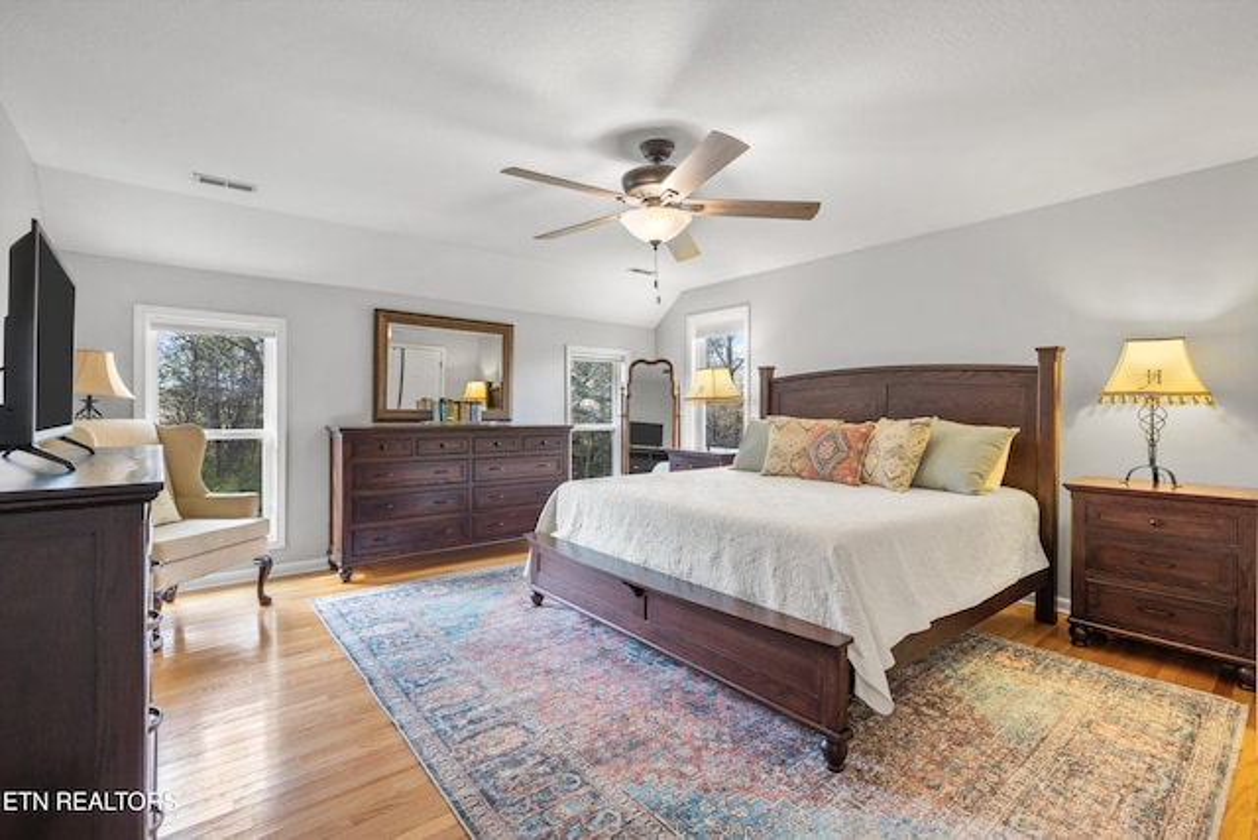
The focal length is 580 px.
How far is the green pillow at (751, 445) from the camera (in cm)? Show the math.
Edge pixels: (759, 419), (746, 471)
Physical span ≈ 38.3 cm
Span in the image = √((759 - 746)² + (471 - 419)²) = 54 px
Depth = focal length · physical span / span in the image = 580 · 38.3 / 54 = 411.4 cm
